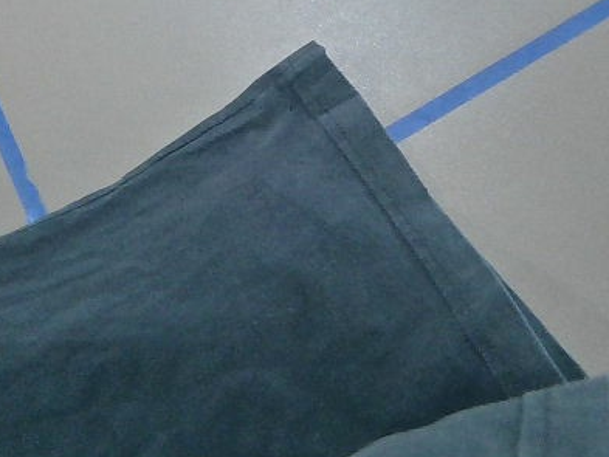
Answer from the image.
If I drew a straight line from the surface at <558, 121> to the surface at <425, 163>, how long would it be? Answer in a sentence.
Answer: Going straight from the surface at <558, 121> to the surface at <425, 163> covers 2.5 inches.
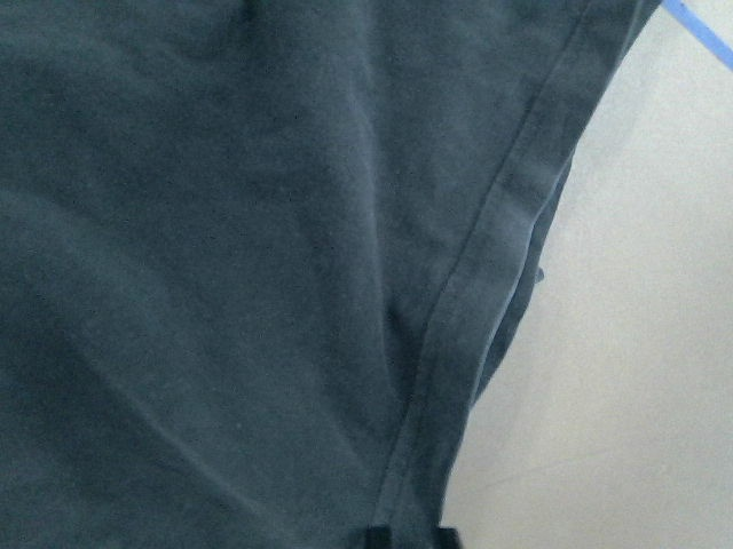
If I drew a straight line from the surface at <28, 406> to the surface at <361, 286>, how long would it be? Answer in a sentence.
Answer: Going straight from the surface at <28, 406> to the surface at <361, 286> covers 4.1 inches.
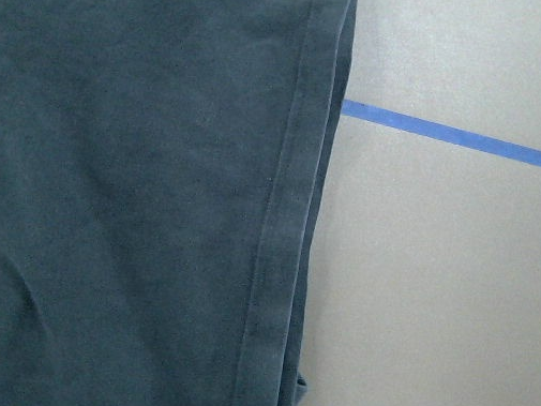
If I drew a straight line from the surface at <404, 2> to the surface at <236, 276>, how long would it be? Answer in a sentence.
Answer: Going straight from the surface at <404, 2> to the surface at <236, 276> covers 8.1 inches.
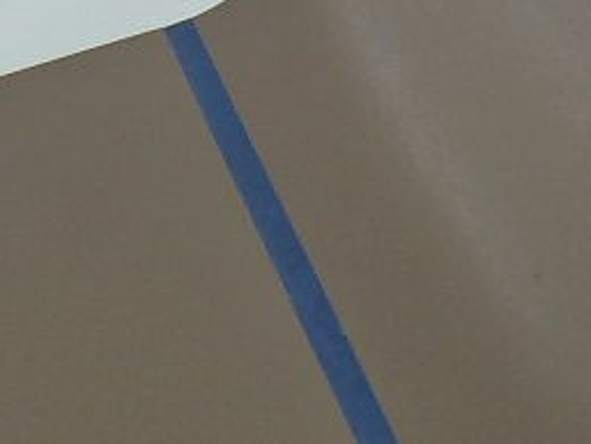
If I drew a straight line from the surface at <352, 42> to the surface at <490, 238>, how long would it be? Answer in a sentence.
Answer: Going straight from the surface at <352, 42> to the surface at <490, 238> covers 3.3 inches.
